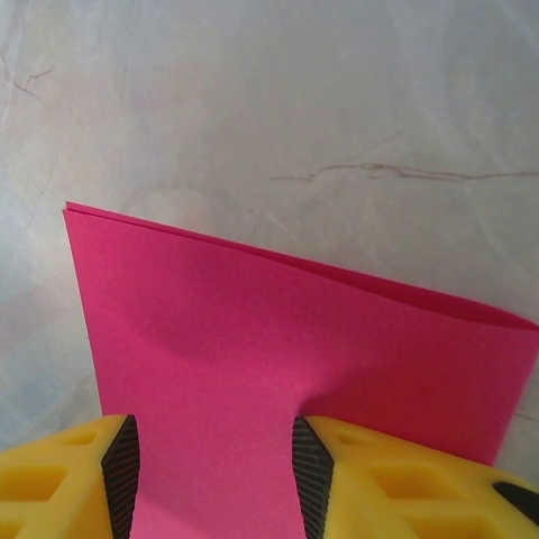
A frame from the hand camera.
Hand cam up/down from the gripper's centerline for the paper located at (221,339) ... up
